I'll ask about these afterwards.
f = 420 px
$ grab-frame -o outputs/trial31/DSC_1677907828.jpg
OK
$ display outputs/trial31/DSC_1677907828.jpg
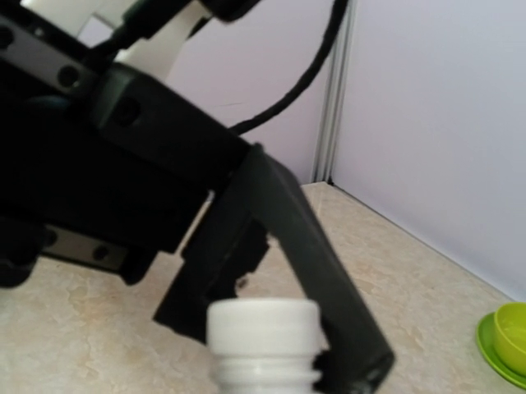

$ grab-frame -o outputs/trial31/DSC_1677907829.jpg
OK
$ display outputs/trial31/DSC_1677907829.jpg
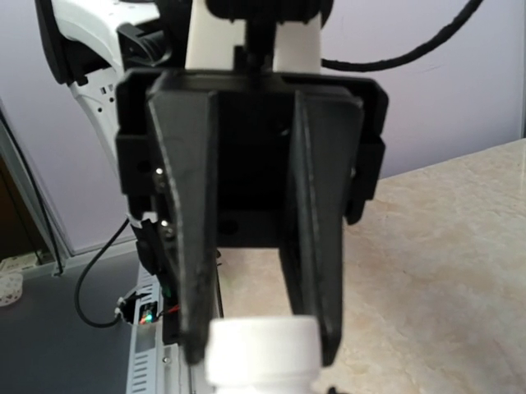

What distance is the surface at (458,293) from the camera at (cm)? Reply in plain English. 49.6 cm.
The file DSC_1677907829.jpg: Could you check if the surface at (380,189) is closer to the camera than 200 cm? yes
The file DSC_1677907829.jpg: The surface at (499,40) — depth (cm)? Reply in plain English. Roughly 75.3 cm.
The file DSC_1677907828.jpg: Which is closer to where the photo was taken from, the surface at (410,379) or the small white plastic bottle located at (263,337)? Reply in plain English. The small white plastic bottle located at (263,337) is nearer.
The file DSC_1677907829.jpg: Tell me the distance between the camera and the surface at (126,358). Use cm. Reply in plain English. The depth is 52.5 cm.
